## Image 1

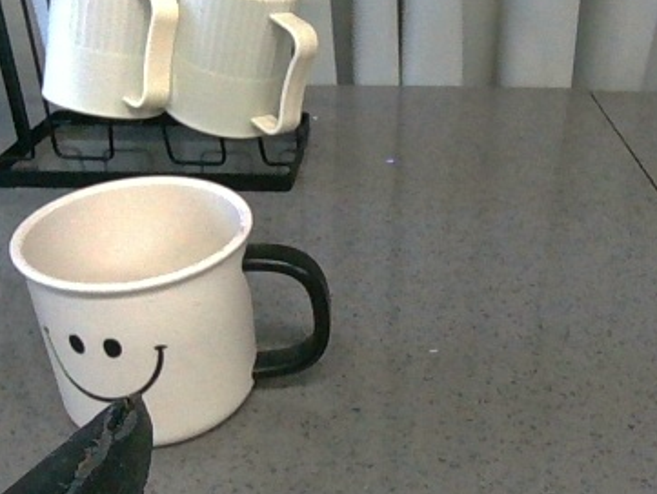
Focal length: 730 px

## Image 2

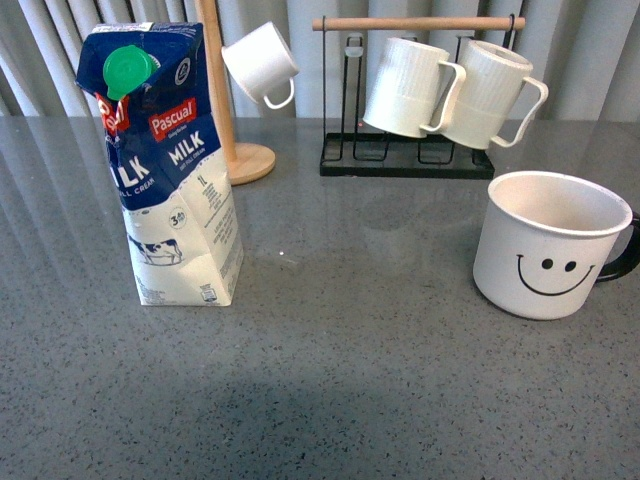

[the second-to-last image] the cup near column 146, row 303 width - 0.108 metres
